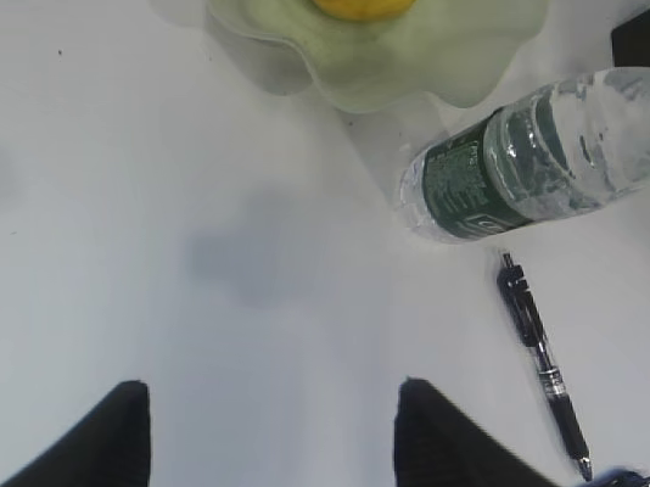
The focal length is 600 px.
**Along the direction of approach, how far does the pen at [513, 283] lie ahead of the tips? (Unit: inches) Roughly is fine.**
Approx. 9 inches.

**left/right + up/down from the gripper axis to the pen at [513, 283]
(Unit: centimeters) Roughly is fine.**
To center the pen at [513, 283] on the tool axis, the gripper moves 15 centimeters right and 7 centimeters down.

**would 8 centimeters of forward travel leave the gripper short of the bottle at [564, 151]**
Yep.

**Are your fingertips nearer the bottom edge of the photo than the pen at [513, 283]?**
Yep.

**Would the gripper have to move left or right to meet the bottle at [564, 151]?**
Right.

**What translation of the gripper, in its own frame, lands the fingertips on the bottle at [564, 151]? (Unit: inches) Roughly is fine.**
5 inches right / 1 inch up / 6 inches forward.

